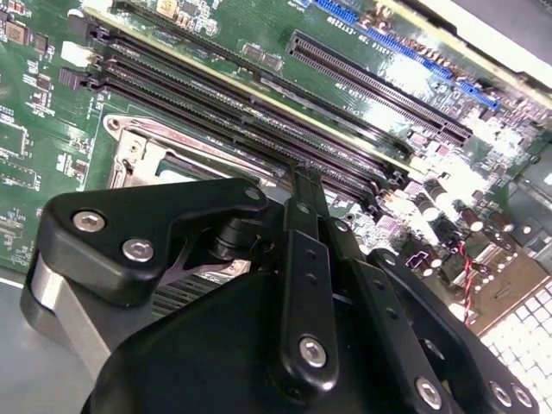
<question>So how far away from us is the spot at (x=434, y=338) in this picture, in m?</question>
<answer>about 0.100 m</answer>
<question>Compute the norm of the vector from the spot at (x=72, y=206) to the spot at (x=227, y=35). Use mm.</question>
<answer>about 97 mm</answer>
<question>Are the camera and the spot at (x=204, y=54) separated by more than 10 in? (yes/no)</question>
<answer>no</answer>
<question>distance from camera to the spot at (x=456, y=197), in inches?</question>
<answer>about 7.0 in</answer>
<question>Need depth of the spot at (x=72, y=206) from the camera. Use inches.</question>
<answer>about 3.0 in</answer>
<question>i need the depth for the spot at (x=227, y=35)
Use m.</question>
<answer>about 0.138 m</answer>
